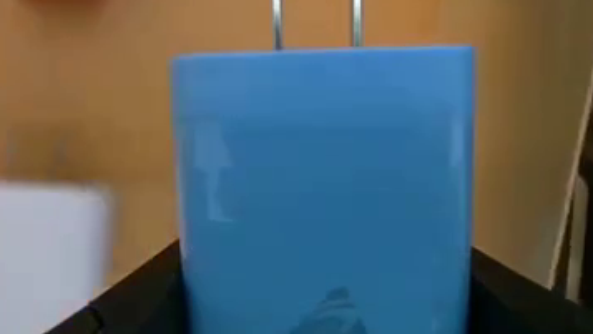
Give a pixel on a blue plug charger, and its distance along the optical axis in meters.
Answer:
[321, 221], 0.077 meters

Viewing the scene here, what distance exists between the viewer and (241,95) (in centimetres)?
7.5

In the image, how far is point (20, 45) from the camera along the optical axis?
15.7 cm

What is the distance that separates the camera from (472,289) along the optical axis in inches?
3.38

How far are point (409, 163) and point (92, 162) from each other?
0.401 feet

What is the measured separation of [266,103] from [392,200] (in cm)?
2.2

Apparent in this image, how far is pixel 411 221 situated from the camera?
0.077m

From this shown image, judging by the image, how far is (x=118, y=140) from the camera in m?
0.171

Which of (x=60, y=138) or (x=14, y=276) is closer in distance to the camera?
(x=14, y=276)

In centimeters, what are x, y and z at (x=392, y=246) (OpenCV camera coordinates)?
(1.4, 1.1, 7.8)

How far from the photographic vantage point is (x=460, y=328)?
81mm

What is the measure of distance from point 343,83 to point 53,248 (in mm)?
99

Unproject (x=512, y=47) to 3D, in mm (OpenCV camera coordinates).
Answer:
(75, -42, 191)

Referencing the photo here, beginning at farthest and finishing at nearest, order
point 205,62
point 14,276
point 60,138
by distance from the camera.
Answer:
point 60,138, point 14,276, point 205,62

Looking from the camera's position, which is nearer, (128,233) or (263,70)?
(263,70)

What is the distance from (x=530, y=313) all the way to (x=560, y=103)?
11.4cm

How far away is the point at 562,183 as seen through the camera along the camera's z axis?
16.2cm

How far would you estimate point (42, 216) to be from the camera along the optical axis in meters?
0.136
